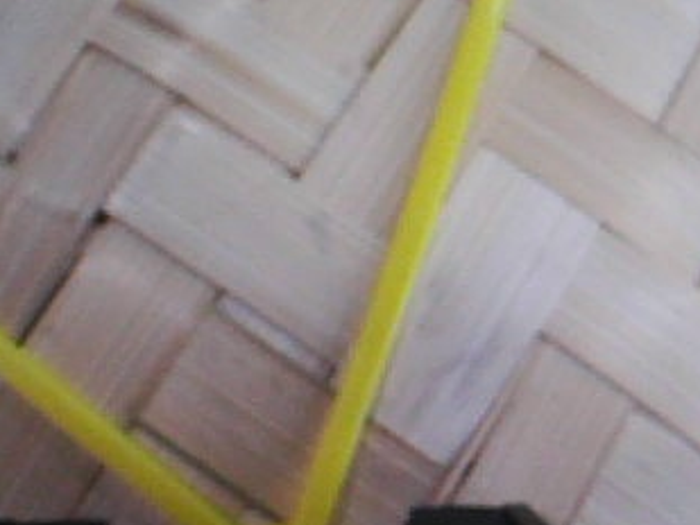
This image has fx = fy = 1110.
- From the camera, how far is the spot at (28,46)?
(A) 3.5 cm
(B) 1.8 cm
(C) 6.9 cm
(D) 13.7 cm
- D
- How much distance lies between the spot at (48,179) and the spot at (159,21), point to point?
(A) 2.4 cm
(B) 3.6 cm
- A
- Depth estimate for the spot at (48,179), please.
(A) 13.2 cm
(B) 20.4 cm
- A
